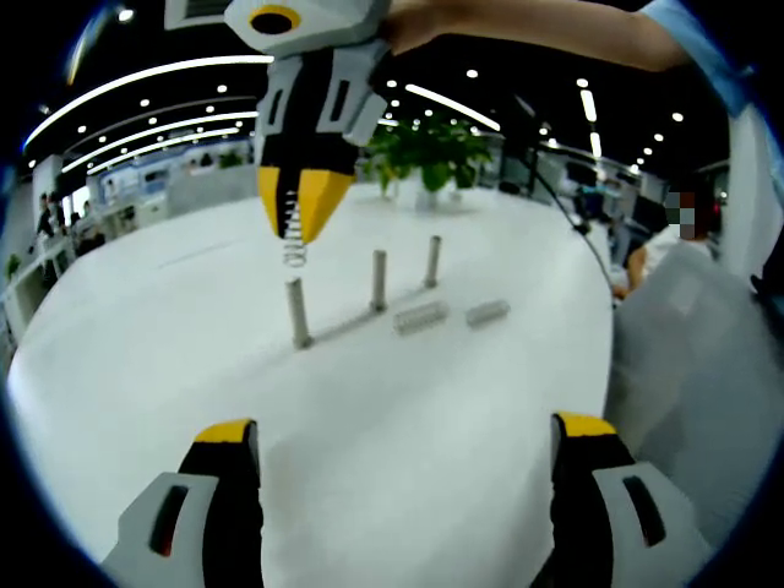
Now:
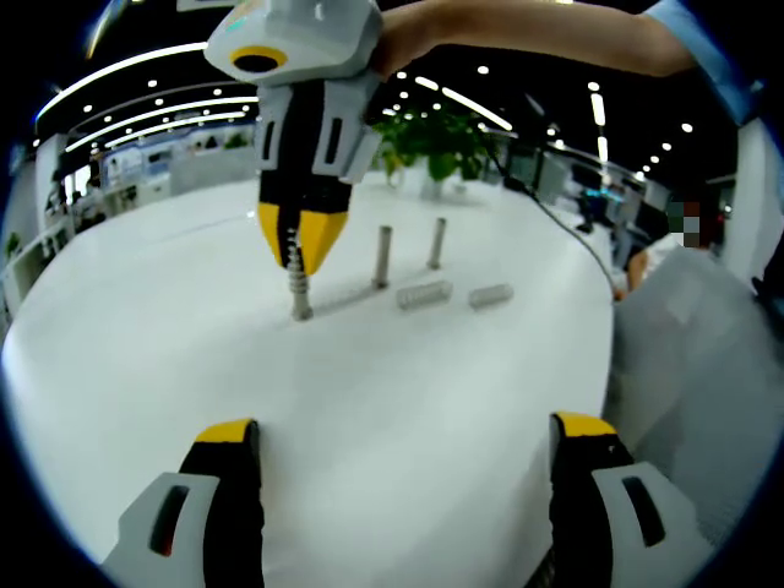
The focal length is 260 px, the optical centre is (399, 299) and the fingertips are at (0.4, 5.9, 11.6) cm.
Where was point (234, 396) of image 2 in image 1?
[235, 411]
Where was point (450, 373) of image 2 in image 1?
[447, 393]
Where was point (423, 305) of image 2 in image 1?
[420, 326]
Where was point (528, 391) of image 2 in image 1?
[527, 400]
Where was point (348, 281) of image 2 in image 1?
[346, 307]
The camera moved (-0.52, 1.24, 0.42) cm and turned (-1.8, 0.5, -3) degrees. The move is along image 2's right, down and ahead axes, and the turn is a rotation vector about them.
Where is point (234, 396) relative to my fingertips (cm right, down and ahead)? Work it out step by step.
Same point in image 1: (235, 411)
Lens distortion: too large to triangulate
Depth by eye ≈ 12.2 cm
Right of the camera ≈ -9.6 cm
Down from the camera ≈ 5.6 cm
Offset = (right, down, depth) - fingertips = (-9.6, 5.6, 12.2) - (0.4, 5.9, 11.6) = (-10.0, -0.3, 0.6) cm
Between the fingers? no
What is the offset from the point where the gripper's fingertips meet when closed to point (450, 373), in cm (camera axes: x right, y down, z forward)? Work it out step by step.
Same point in image 1: (447, 393)
Lens distortion: too large to triangulate
Depth by eye ≈ 16.5 cm
Right of the camera ≈ 3.4 cm
Down from the camera ≈ 4.8 cm
Offset = (right, down, depth) - fingertips = (3.4, 4.8, 16.5) - (0.4, 5.9, 11.6) = (3.0, -1.1, 4.9) cm
Between the fingers? no
